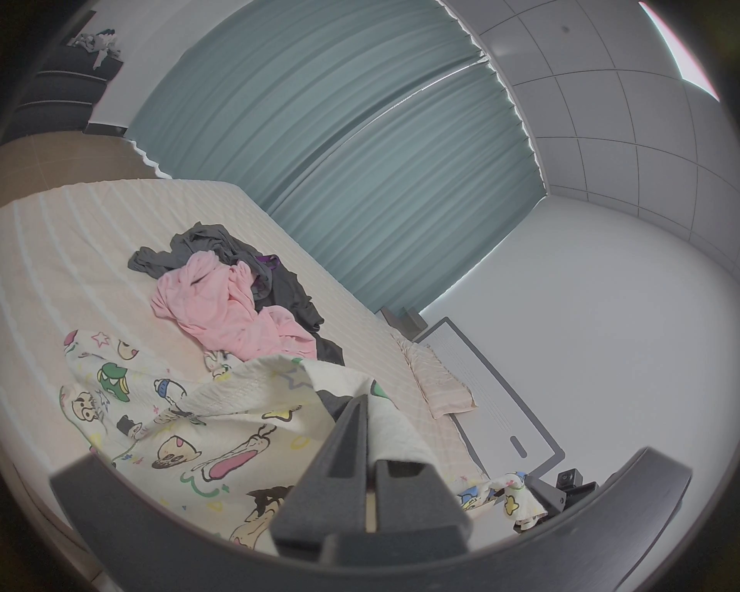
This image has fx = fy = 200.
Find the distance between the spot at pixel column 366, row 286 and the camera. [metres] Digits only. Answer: 1.85
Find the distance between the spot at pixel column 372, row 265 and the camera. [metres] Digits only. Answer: 1.76
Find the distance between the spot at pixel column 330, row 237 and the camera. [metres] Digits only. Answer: 1.56
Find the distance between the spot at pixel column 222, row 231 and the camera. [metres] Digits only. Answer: 0.45
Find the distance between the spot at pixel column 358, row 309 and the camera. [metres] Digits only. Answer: 1.35
